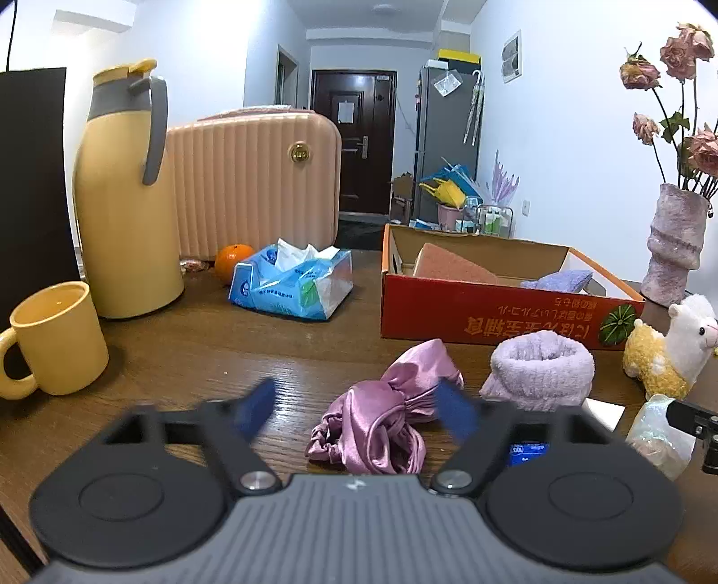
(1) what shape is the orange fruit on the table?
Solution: round, like a ball
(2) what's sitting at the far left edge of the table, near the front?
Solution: a yellow mug
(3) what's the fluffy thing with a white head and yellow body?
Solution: a stuffed alpaca toy
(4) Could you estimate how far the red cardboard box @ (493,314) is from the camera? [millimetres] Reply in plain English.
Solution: Approximately 319 mm.
